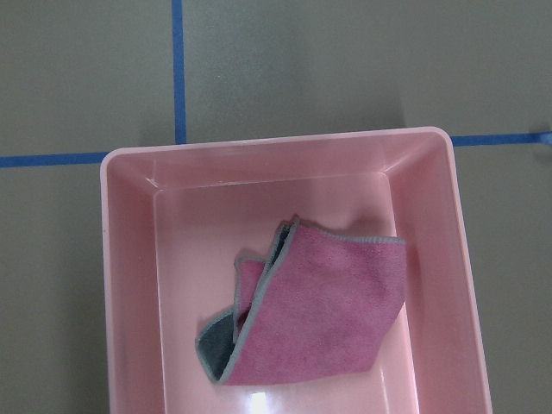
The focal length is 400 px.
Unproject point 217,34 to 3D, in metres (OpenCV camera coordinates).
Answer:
(-0.058, -0.168, 0.390)

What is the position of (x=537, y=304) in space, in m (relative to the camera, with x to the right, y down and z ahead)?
(0.247, 0.093, 0.377)

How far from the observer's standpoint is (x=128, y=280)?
29.0cm

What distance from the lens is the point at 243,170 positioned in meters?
0.338

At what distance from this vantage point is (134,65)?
381mm

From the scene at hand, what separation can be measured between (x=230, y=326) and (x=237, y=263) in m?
0.055

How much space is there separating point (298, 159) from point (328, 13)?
0.178 metres

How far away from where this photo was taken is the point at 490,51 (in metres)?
0.405

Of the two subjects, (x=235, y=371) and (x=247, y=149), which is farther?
(x=235, y=371)

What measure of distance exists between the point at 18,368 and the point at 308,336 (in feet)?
0.822

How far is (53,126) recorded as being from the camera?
369mm

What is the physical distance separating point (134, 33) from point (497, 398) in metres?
0.482

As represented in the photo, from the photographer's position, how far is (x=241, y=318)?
0.344 meters

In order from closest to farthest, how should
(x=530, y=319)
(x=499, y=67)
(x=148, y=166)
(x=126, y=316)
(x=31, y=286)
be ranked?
1. (x=126, y=316)
2. (x=148, y=166)
3. (x=31, y=286)
4. (x=530, y=319)
5. (x=499, y=67)

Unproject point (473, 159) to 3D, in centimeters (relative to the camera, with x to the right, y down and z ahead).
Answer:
(19.3, -4.5, 39.0)

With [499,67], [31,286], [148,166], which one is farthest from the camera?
[499,67]

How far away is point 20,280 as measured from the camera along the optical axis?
1.150ft

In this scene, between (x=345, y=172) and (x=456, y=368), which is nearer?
(x=456, y=368)

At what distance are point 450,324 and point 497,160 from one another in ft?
0.603

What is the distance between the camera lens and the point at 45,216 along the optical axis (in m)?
0.358

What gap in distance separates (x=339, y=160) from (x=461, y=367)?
18.2 centimetres

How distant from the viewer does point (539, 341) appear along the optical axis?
1.221 feet

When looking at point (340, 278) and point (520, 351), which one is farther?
point (520, 351)
